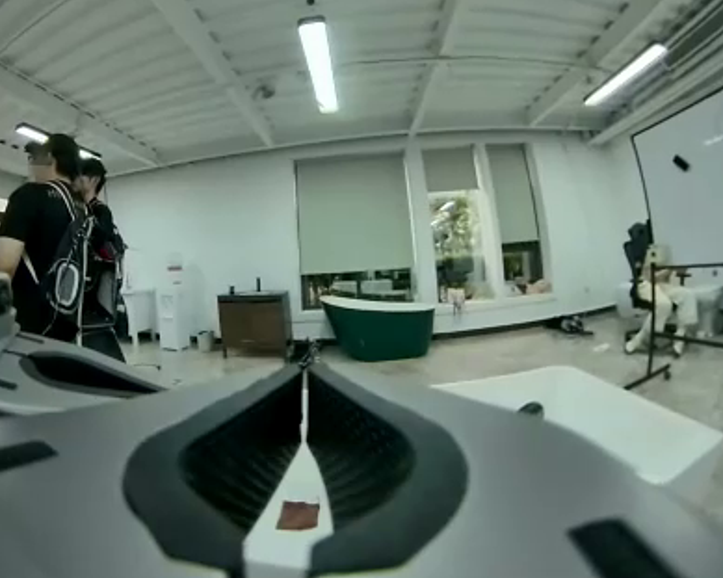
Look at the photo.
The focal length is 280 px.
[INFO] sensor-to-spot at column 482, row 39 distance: 6 ft
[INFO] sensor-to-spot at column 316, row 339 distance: 12 ft
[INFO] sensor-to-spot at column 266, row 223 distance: 11 ft
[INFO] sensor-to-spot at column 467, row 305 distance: 12 ft
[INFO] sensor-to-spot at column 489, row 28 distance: 5 ft
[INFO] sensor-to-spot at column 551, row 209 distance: 12 ft
